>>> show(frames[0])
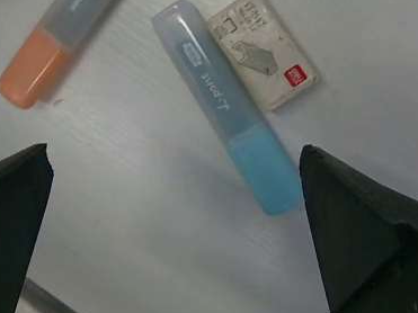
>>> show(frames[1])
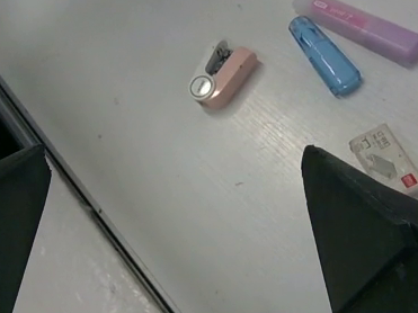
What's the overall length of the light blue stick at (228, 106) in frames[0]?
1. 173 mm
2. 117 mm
2
